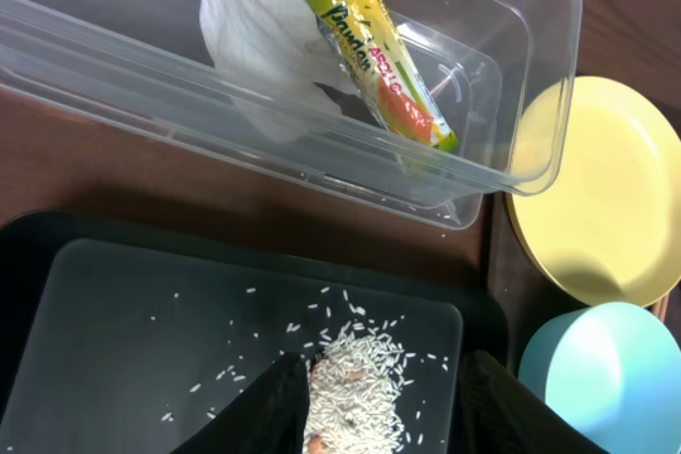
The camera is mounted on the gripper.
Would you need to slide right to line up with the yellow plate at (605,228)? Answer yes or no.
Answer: Yes
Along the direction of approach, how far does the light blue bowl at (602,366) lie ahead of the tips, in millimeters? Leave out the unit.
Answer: 161
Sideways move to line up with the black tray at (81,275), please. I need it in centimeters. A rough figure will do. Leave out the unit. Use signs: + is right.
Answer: -16
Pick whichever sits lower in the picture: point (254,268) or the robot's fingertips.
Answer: The robot's fingertips
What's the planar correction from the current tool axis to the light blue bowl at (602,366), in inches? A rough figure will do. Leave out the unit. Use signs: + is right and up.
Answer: [+7, -6]
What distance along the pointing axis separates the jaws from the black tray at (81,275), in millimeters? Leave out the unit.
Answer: 115
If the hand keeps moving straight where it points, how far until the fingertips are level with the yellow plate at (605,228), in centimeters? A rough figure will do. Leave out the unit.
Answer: 23
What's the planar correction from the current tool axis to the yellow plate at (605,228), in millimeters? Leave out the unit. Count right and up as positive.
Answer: [+184, -75]
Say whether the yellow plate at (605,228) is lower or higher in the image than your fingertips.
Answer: Higher
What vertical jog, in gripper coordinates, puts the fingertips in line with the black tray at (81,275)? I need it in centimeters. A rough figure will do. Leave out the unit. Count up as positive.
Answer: -5
